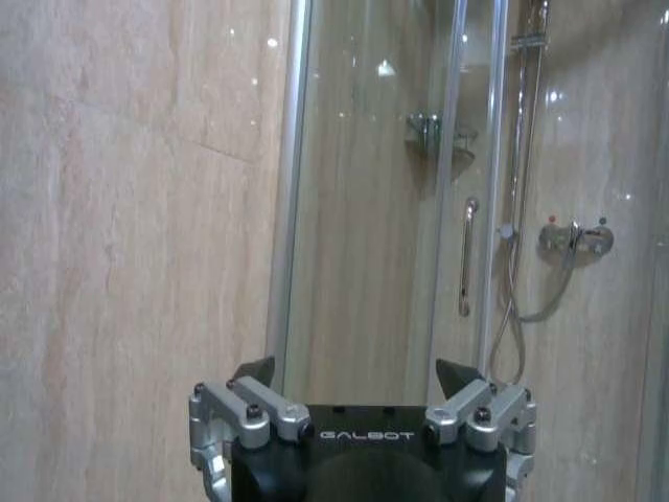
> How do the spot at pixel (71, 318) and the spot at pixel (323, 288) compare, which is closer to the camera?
the spot at pixel (71, 318)
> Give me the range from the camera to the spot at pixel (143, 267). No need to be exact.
57 cm
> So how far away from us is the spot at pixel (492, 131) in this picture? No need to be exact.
58 cm
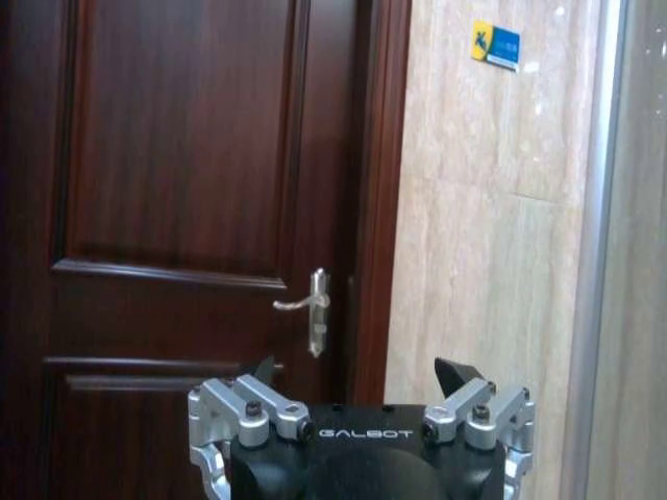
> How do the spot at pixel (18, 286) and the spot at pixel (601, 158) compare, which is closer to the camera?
the spot at pixel (18, 286)
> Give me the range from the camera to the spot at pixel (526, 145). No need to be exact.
76 cm
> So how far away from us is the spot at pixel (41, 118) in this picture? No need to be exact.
60 cm
